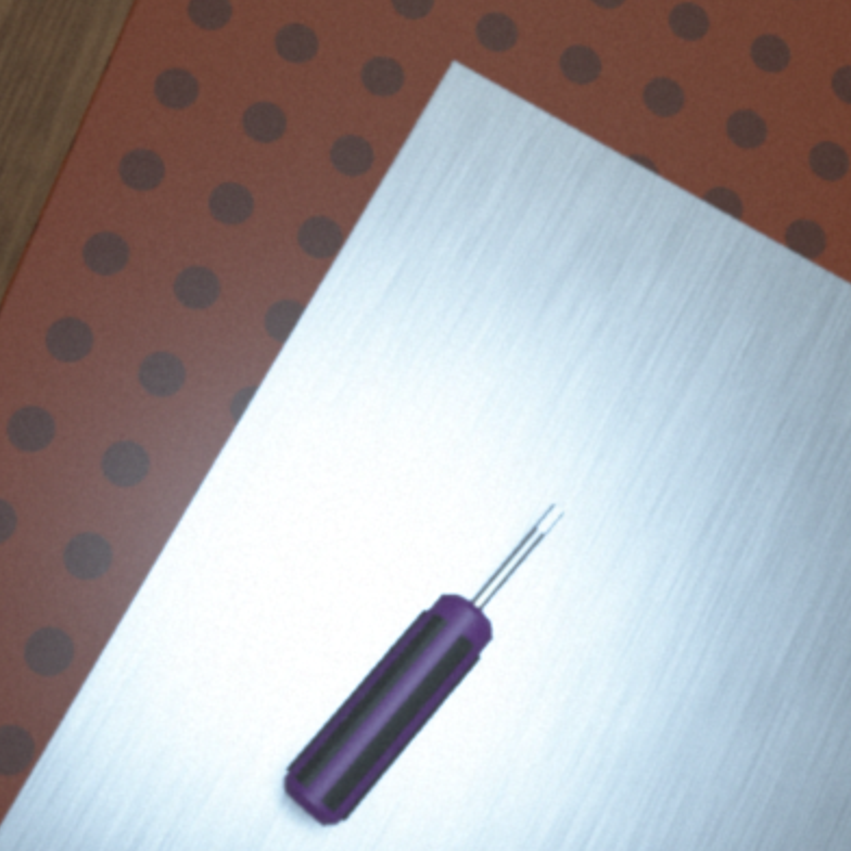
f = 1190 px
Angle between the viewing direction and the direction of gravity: 16 deg
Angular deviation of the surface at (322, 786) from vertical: 82 deg
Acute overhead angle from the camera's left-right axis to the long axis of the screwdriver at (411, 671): 50 deg
